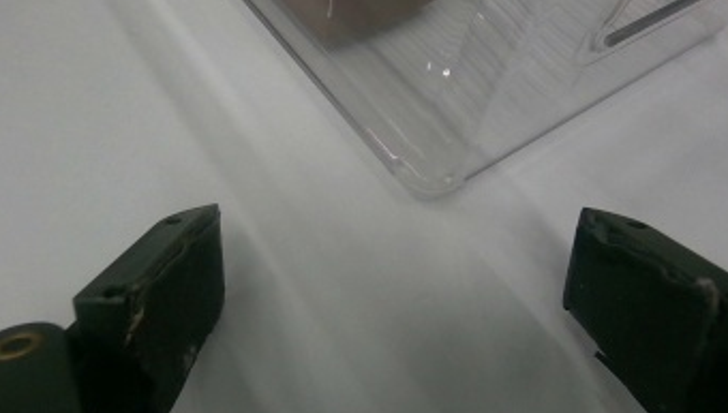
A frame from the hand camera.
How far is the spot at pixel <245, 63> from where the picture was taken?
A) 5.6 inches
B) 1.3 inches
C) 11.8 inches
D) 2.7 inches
A
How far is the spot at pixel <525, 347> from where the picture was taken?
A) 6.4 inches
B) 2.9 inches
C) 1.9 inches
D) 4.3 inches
D
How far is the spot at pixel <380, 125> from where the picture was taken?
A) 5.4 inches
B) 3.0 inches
A
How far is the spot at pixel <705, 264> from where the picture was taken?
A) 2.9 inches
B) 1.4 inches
A
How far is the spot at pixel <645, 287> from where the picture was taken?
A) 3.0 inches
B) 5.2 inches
A
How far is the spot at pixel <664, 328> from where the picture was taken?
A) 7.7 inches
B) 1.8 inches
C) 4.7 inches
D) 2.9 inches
D
